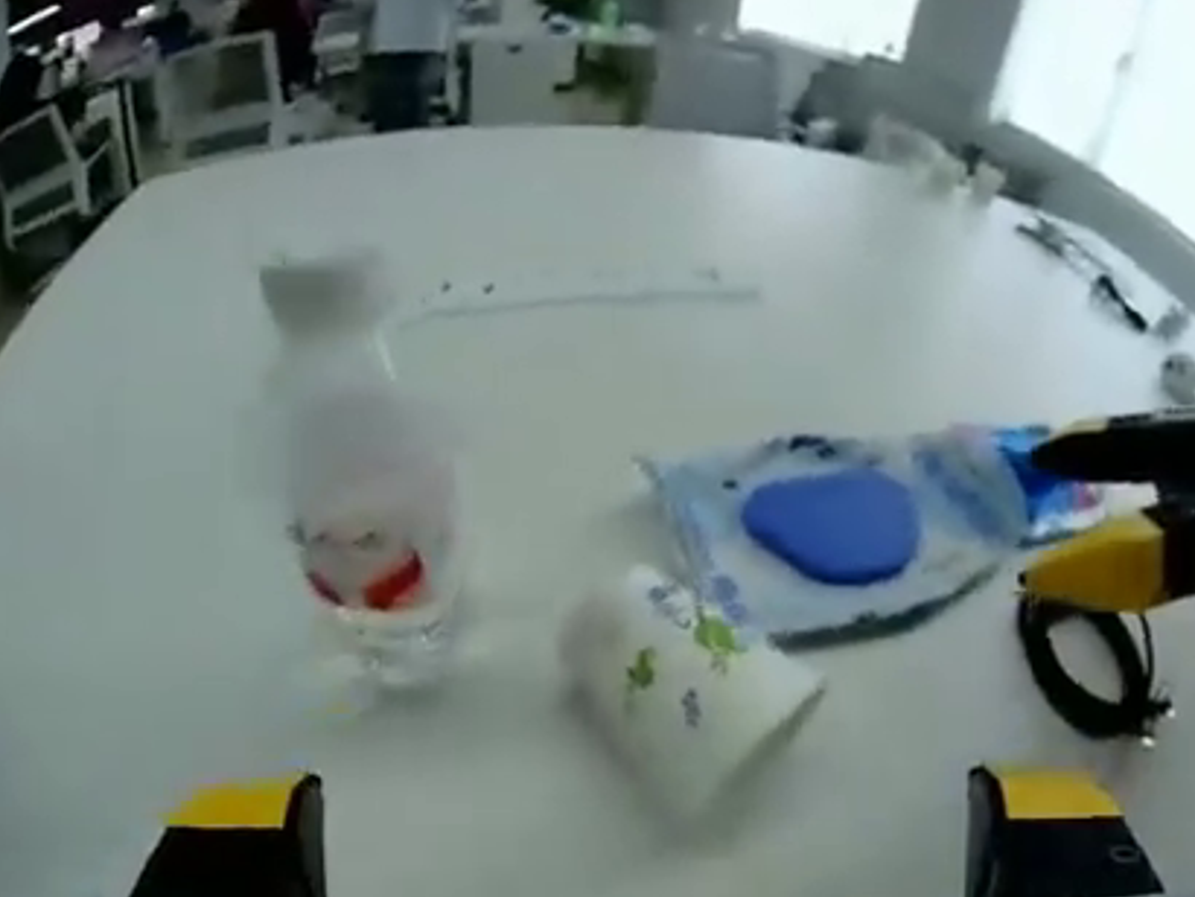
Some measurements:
Measure the width of the paper cup at x=692, y=694 from the image. No need to be exact. Tell me briefly. -> About 6 centimetres.
Tell me the distance from the viewpoint to the paper cup at x=692, y=694. No need to be exact. Answer in a sentence. -> That's 19 centimetres.
